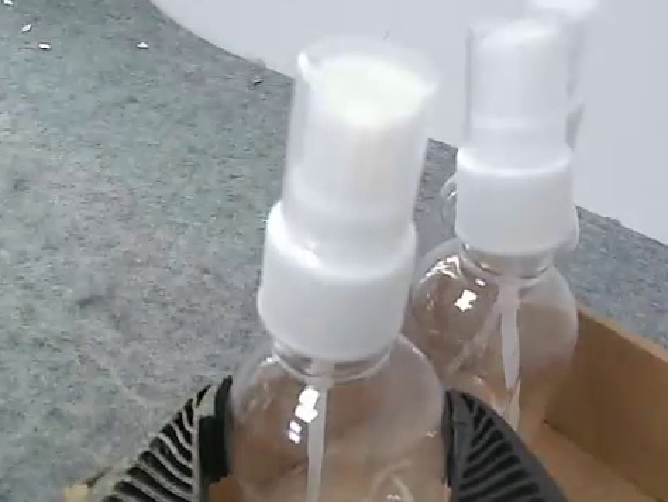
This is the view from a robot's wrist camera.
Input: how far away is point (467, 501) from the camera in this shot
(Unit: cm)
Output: Estimated at 9.6 centimeters.
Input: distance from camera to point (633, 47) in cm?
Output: Approximately 35.0 centimeters.
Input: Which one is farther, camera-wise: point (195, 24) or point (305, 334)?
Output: Point (195, 24) is the farther one.
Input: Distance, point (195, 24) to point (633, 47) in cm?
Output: I get 39.0 centimeters.
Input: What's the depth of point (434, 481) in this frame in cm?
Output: I'd estimate 11.7 centimeters.
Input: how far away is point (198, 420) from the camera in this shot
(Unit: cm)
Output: About 11.6 centimeters.
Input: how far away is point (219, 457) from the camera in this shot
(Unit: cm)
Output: Somewhere near 11.8 centimeters.
